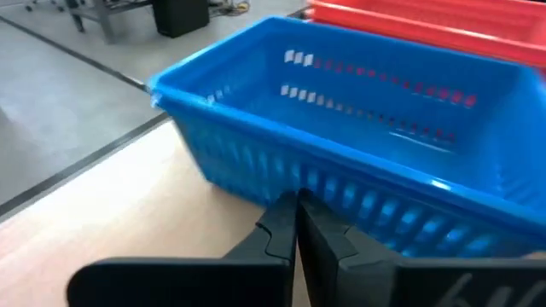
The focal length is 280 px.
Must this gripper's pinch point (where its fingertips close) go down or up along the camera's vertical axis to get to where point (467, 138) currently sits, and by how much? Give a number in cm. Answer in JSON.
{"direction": "up", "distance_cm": 3.1}

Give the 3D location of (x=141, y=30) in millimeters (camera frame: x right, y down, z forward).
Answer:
(-1508, -1416, 3088)

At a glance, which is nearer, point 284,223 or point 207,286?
point 207,286

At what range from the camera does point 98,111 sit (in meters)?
1.898

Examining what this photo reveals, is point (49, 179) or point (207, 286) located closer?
point (207, 286)

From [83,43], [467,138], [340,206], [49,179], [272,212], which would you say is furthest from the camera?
[83,43]

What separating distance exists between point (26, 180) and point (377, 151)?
1835 mm

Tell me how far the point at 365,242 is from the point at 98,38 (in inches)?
141.92

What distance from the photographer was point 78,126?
5.767 feet

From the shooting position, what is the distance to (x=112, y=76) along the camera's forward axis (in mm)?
2268

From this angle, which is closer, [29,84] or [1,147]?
[1,147]

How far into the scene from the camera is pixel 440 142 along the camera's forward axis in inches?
7.61

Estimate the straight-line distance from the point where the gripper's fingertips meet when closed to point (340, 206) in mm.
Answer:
23

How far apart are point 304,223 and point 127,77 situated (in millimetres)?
2618

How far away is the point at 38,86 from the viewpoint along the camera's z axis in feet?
6.875

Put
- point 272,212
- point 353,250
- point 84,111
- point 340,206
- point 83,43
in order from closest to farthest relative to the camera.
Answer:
point 353,250 → point 272,212 → point 340,206 → point 84,111 → point 83,43

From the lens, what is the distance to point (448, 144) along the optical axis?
0.192 m

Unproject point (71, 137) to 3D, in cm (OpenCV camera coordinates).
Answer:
(-124.9, -11.1, 167.7)

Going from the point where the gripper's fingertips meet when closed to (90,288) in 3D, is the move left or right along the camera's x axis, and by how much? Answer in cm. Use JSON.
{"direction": "left", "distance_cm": 3.3}

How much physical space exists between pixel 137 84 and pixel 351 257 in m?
2.488

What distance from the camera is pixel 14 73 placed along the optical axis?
7.297ft

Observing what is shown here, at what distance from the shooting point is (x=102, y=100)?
6.566 feet

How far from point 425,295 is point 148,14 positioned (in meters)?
4.221

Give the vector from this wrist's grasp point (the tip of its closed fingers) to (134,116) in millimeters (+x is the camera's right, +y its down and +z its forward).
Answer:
(-967, -287, 1762)

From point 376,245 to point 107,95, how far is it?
2.415 m

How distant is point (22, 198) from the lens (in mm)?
1336

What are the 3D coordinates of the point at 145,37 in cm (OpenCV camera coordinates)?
(-139.4, -127.9, 295.1)
